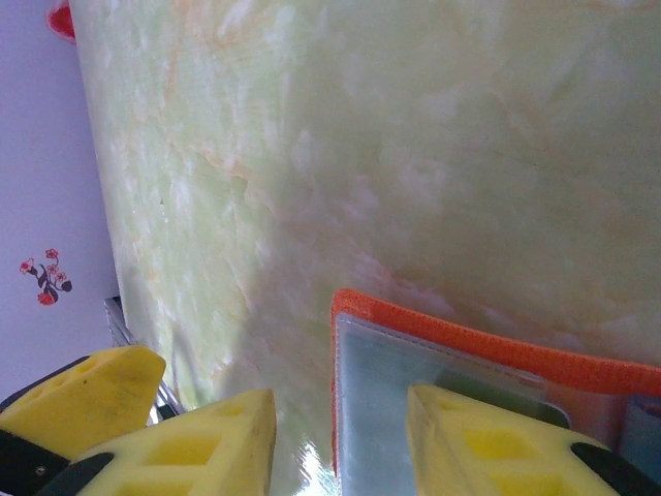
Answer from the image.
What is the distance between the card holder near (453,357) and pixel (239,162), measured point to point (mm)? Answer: ~120 millimeters
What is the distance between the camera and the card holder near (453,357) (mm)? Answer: ~90 millimeters
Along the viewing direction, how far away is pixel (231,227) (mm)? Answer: ~188 millimeters
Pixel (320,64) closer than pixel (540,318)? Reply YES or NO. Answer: NO
